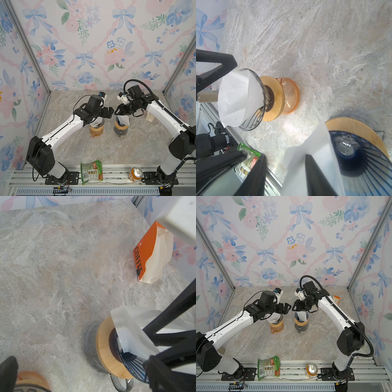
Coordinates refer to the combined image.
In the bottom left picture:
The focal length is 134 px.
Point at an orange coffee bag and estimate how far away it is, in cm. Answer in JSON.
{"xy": [152, 252], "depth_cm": 39.5}
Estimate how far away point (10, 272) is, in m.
0.339
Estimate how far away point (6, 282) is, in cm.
32.8
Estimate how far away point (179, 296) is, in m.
0.130
